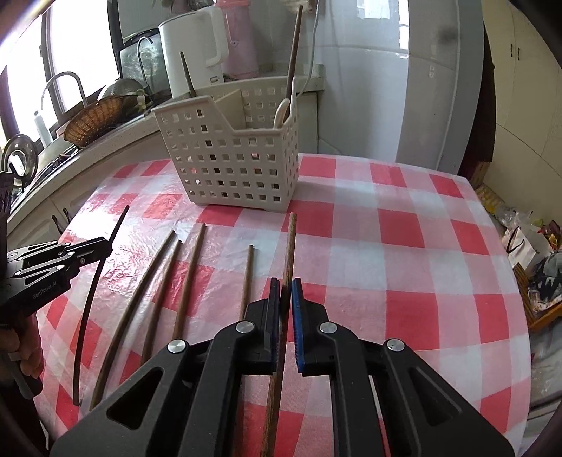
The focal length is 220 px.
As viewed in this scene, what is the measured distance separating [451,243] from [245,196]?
10.24 inches

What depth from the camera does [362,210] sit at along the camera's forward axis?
254 millimetres

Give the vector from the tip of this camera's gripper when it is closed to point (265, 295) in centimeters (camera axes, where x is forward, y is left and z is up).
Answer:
(6.1, 1.7, -2.0)

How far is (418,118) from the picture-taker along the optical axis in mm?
327

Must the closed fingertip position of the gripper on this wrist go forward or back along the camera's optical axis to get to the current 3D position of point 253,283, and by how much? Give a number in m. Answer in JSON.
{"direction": "forward", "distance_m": 0.070}

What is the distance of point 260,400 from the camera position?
0.127 meters

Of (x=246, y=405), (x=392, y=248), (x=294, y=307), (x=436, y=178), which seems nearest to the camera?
(x=294, y=307)

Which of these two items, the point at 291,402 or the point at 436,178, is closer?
the point at 291,402

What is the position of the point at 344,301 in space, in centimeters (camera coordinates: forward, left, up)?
(17.8, -5.5, -6.1)

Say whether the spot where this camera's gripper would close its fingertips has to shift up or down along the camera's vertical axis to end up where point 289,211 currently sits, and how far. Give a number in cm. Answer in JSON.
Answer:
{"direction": "up", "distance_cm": 6.1}

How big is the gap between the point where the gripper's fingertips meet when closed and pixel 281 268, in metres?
0.080

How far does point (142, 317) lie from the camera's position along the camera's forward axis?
0.577 feet

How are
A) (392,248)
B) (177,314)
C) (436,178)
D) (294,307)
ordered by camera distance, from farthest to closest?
(436,178), (392,248), (177,314), (294,307)

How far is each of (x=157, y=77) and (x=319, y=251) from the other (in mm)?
1017

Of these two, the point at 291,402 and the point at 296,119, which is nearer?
the point at 291,402

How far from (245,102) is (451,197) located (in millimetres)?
332

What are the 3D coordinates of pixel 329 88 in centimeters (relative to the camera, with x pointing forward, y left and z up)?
(48.0, -12.7, 38.8)

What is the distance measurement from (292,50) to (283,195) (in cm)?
17.2

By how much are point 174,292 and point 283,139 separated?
18.8 cm

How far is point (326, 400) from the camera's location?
0.404 feet

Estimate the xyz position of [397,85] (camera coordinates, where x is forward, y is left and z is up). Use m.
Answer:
(0.290, -0.212, 0.270)

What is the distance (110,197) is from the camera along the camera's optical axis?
0.345 metres

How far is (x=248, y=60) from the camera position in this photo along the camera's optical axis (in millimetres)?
528

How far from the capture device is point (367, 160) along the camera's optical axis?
1.097 feet

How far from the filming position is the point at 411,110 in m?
0.311

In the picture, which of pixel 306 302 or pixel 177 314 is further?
pixel 177 314

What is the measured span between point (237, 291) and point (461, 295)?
23.0 cm
